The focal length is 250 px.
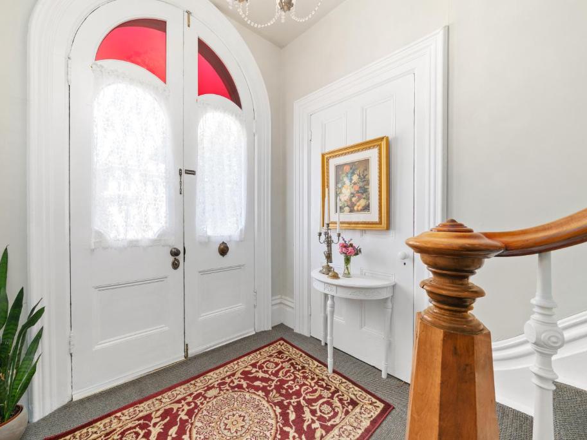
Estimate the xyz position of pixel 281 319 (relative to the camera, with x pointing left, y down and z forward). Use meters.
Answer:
(0.14, 1.09, 2.78)

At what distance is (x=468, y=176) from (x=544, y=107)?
1.50ft

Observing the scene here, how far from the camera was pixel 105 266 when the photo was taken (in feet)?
5.64

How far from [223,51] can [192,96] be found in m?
0.61

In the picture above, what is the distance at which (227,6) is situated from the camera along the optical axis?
2265 millimetres

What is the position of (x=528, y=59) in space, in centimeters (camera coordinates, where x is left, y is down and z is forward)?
(-125, -86, 139)

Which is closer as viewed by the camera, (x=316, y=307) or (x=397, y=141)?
(x=397, y=141)

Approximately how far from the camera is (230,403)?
159cm

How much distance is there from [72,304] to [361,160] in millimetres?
2267

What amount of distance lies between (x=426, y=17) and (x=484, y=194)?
1.26m

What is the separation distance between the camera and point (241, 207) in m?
2.44

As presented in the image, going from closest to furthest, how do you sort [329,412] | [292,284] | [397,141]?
[329,412], [397,141], [292,284]

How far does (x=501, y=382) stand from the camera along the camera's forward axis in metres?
1.44

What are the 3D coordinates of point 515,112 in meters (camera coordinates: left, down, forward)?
(-1.22, -0.59, 1.43)

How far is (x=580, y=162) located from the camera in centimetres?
125

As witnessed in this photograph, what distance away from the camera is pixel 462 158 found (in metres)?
1.61

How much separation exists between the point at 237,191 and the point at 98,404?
5.89ft

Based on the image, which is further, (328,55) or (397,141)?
(328,55)

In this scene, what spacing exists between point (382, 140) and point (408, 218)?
614mm

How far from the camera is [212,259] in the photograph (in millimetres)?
2253

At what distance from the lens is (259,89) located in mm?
2589

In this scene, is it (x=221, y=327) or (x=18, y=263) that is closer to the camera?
(x=18, y=263)

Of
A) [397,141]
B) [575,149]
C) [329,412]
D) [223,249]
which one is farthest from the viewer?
[223,249]
